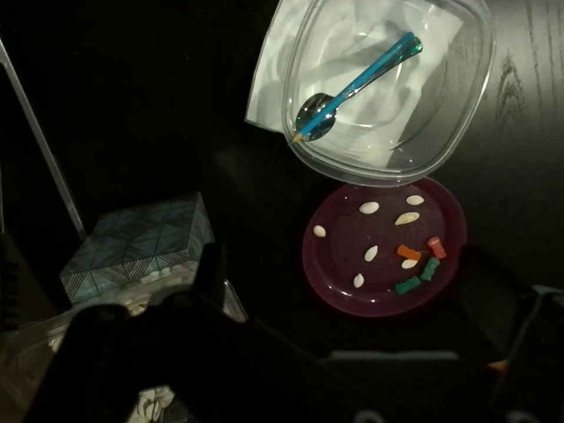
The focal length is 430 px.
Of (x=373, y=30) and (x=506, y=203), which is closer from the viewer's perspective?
(x=373, y=30)

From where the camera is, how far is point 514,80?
0.453 m

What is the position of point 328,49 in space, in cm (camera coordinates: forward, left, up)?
(42.0, -4.5, 15.6)

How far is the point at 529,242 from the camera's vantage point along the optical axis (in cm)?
52.7

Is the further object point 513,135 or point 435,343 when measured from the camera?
point 435,343

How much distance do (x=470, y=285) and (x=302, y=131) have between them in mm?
229

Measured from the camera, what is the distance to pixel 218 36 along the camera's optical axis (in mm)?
413

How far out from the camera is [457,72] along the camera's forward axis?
0.436 m

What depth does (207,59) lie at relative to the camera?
0.420 metres

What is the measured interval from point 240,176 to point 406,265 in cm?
22.3

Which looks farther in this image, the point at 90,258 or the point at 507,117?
the point at 507,117

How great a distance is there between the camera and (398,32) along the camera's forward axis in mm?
416

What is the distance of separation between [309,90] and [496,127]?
0.207 meters

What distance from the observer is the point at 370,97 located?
1.437 ft

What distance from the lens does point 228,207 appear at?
0.479 meters

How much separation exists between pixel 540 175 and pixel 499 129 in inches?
3.08

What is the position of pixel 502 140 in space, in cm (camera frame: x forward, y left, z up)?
(47.6, -23.4, 7.6)

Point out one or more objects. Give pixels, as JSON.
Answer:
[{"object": "clear bowl", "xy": [483, 75]}]
